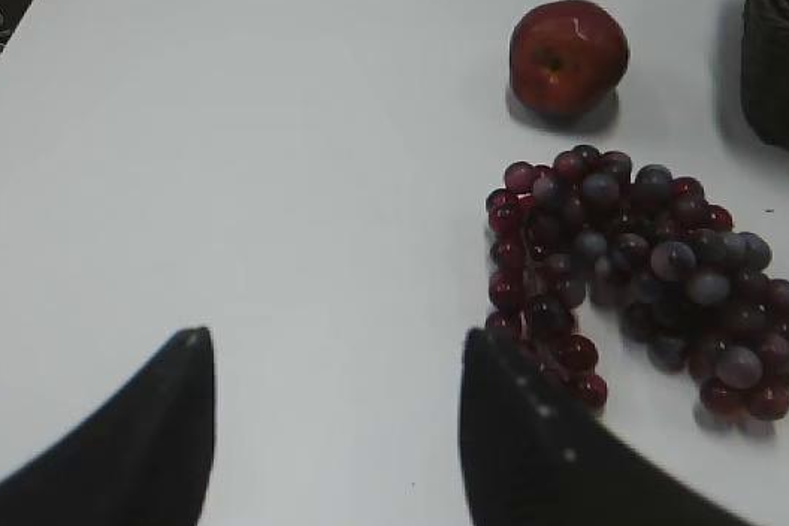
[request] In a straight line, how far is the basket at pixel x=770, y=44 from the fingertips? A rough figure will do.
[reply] 16 inches
